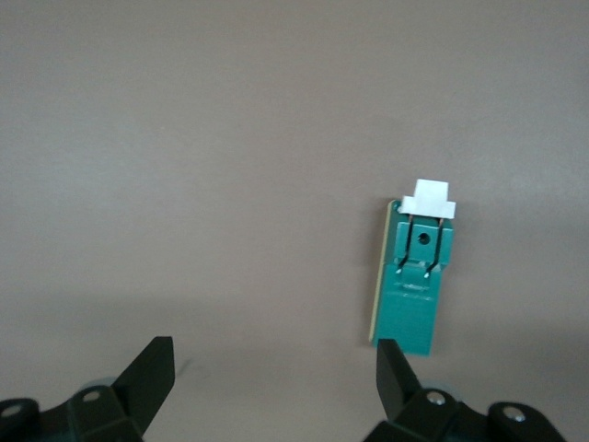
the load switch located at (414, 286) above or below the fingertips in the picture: above
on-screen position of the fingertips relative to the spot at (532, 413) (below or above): above
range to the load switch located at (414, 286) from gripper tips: 151 mm
